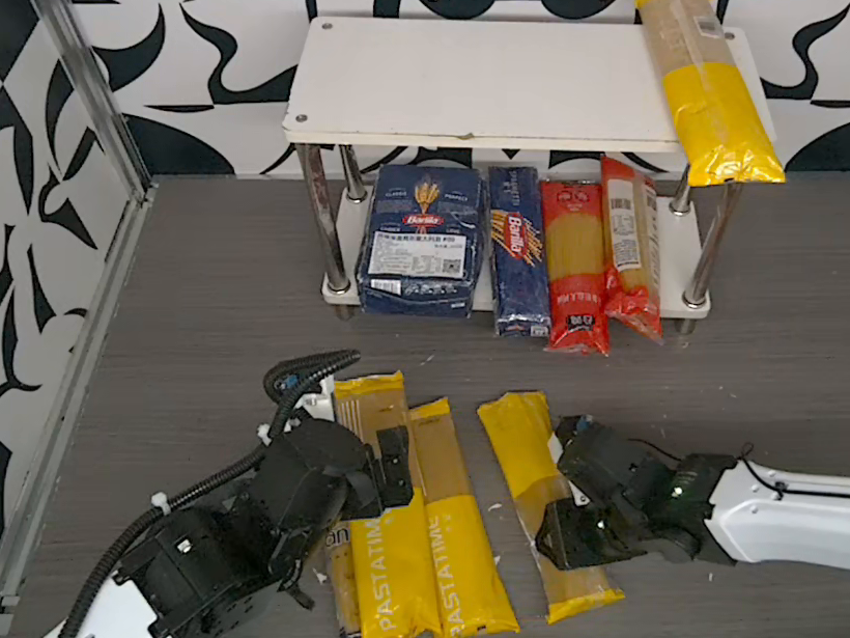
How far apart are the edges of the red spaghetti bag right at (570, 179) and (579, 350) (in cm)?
26.5
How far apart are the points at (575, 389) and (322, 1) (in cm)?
60.6
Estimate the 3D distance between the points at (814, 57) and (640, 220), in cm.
36.3
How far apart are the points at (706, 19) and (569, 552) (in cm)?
58.6
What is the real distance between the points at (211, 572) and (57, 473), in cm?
55.6
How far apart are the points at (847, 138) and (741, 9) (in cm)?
30.2
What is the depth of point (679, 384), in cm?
100.8
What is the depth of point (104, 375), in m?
1.031
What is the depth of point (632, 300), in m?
0.949
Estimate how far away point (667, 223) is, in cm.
110.5
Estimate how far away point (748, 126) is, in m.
0.765
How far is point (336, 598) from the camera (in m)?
0.814
